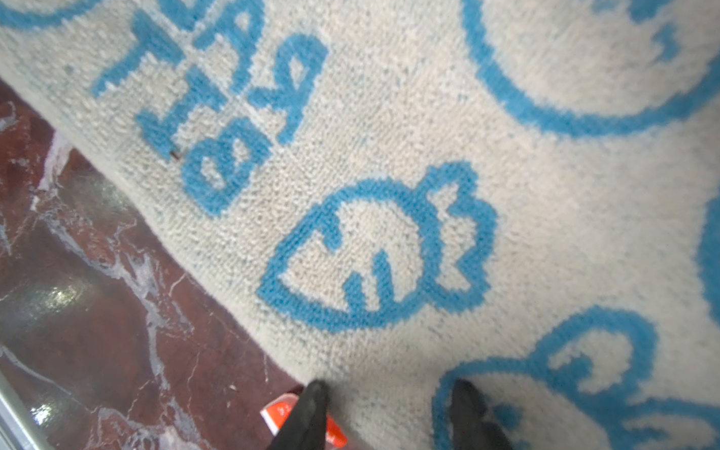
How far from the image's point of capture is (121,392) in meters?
0.15

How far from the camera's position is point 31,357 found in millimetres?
172

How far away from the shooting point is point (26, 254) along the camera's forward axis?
15.9 cm

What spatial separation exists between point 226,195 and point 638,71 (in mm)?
104

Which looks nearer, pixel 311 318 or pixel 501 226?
pixel 501 226

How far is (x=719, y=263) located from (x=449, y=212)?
0.06m

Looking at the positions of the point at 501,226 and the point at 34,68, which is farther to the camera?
the point at 34,68

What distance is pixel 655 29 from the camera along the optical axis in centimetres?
6.4

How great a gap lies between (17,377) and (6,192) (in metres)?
0.08

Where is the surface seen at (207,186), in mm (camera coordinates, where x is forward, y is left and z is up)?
(102, 43, 10)

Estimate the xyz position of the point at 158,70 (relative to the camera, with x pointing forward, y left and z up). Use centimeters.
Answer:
(9.7, 5.5, 4.0)

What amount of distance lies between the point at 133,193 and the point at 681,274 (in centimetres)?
14.8

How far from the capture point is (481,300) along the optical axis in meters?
0.09

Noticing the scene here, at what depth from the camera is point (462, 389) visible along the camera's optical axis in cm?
8.9

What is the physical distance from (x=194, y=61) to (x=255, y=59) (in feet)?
0.06

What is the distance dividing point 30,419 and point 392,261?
20.2 cm

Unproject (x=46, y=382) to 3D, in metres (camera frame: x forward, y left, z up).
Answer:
(0.171, 0.141, -0.066)

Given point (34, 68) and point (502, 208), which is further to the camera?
point (34, 68)

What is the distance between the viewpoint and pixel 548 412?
0.288 ft

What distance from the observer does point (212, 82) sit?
9.4cm

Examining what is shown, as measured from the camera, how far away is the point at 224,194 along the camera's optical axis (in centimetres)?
10.1
